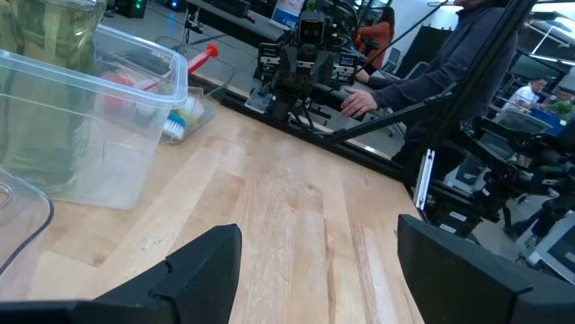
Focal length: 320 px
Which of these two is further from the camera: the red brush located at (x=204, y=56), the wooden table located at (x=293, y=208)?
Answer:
the red brush
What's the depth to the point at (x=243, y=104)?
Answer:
77.0 centimeters
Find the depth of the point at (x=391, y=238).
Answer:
55.1 centimeters
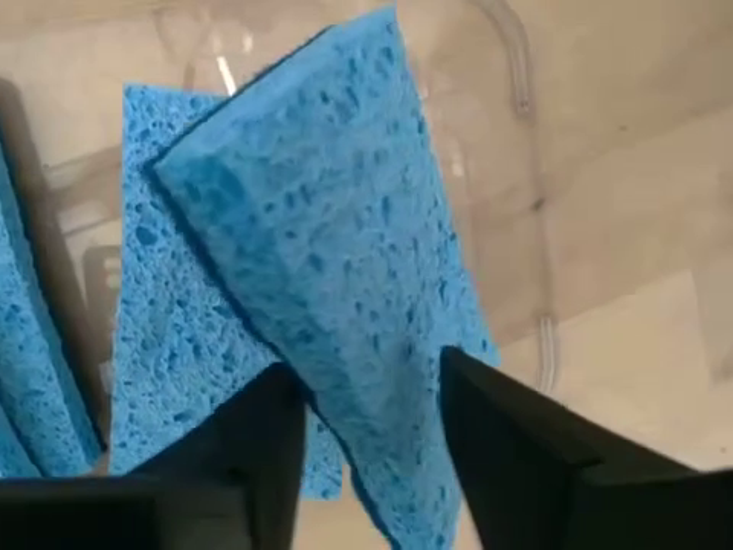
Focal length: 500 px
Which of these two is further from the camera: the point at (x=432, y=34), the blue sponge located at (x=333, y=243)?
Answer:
the point at (x=432, y=34)
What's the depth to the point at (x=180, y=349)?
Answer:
11.6 centimeters
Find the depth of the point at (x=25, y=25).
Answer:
11.0 centimeters
